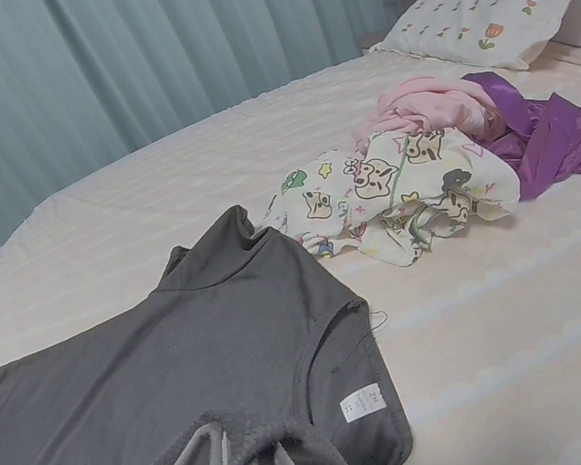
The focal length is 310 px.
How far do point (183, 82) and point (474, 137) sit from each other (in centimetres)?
140.5

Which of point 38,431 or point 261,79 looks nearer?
point 38,431

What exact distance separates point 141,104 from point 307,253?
1.463 m

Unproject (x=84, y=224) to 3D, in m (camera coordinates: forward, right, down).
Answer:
(0.704, -0.535, -0.029)

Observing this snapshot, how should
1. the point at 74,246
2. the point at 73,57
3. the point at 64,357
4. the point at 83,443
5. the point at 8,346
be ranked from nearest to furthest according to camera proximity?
the point at 83,443, the point at 64,357, the point at 8,346, the point at 74,246, the point at 73,57

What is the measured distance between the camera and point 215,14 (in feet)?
4.077

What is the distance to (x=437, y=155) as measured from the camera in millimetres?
294

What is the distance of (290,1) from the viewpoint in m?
1.278

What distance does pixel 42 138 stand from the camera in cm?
135.1

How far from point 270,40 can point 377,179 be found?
1358mm

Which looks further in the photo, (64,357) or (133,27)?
(133,27)

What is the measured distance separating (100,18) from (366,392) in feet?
5.595

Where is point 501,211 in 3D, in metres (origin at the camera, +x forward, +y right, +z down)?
(0.292, 0.212, -0.024)

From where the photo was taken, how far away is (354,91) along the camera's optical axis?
810mm

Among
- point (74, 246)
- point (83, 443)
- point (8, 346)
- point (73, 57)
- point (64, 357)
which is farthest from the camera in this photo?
point (73, 57)

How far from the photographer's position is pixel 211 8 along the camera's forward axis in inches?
48.16

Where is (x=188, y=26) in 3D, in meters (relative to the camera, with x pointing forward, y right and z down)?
(1.248, -0.421, -0.957)

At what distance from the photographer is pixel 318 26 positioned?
4.487 feet

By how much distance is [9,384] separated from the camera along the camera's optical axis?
0.966 ft

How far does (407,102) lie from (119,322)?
433mm

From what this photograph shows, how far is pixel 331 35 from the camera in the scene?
1415 mm

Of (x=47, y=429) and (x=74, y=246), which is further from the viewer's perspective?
(x=74, y=246)

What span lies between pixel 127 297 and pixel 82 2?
1.519 metres
